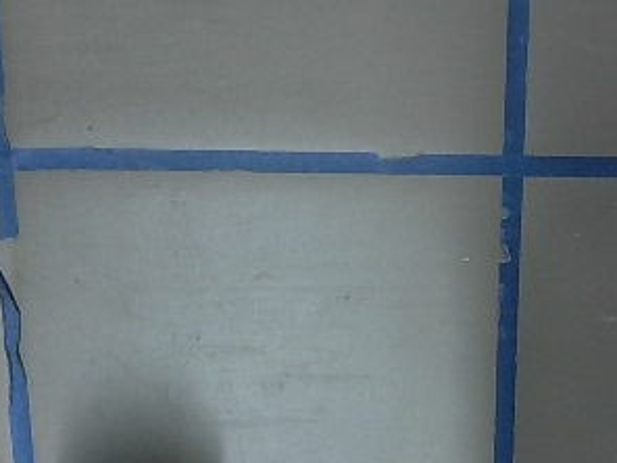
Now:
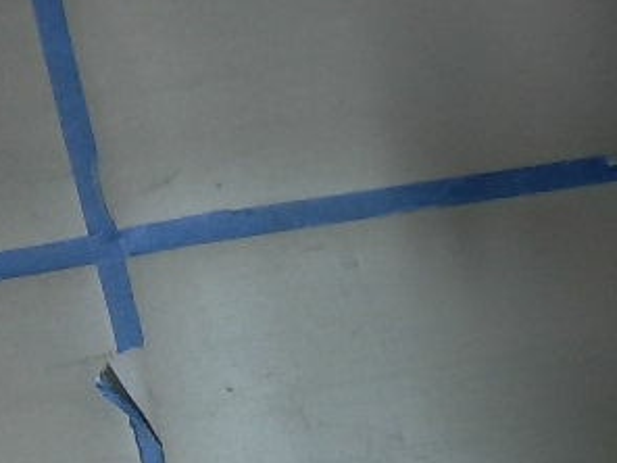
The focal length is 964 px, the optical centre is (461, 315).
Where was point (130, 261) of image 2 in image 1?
[17, 174]
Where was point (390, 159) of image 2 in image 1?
[218, 130]
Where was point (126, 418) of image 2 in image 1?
out of view
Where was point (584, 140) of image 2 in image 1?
[361, 141]
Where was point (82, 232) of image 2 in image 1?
out of view
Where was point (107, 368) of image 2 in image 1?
out of view
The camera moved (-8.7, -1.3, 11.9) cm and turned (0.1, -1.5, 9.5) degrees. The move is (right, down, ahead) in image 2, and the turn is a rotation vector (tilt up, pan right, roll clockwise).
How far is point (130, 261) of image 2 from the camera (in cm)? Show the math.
In image 1: (17, 174)
Lens distortion: small
Corrected for the turn = (17, 174) rotated by (-0.1, 1.5, -9.5) degrees = (30, 250)
Disparity in x = 30 − 130 = -100 px
Pixels from centre = 30 − 461 = -431 px
Depth = (focal length × move right − pixels from centre × move ahead) ÷ disparity = (964 × (-8.7) − (-431) × 11.9) ÷ (-100) = (-8386.8 − (-5128.9)) ÷ (-100) = -3257.9 ÷ (-100) = 32.6 cm
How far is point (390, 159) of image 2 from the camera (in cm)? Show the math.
In image 1: (218, 130)
Lens distortion: small
Corrected for the turn = (218, 130) rotated by (-0.1, 1.5, -9.5) degrees = (218, 173)
Disparity in x = 218 − 390 = -172 px
Pixels from centre = 218 − 461 = -243 px
Depth = (focal length × move right − pixels from centre × move ahead) ÷ disparity = (964 × (-8.7) − (-243) × 11.9) ÷ (-172) = (-8386.8 − (-2891.7)) ÷ (-172) = -5495.1 ÷ (-172) = 31.9 cm
